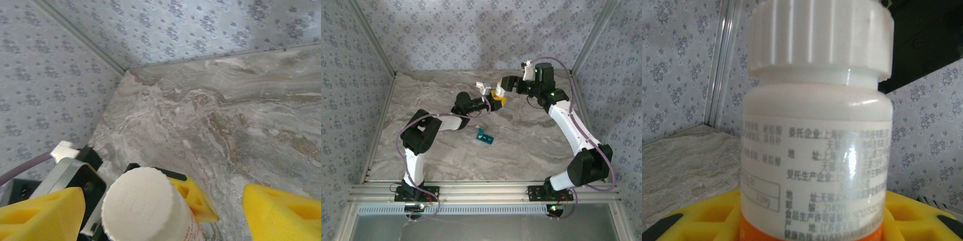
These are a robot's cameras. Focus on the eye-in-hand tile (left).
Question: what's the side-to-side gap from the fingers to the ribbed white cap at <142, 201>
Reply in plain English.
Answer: In the left-right direction, the ribbed white cap at <142, 201> is displaced from the claw by 0.9 cm to the left.

